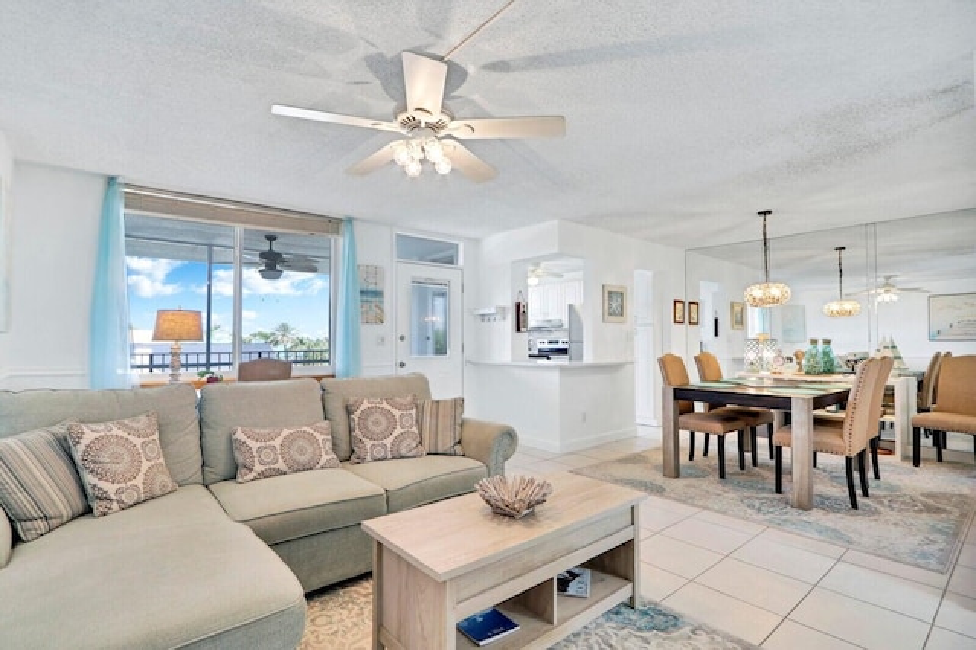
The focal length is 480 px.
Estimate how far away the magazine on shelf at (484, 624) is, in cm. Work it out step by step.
Opposite edges: (456, 629), (518, 625)
Physical size ≈ 21.7 cm
Size in the image = √((518 - 456)² + (629 - 625)²) = 62 px
Depth = focal length · physical size / size in the image = 480 · 21.7 / 62 = 168.0 cm
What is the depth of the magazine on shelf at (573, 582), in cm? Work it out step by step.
Opposite edges: (556, 581), (591, 581)
Physical size ≈ 14.3 cm
Size in the image = 591 - 556 = 35 px
Depth = focal length · physical size / size in the image = 480 · 14.3 / 35 = 196.1 cm
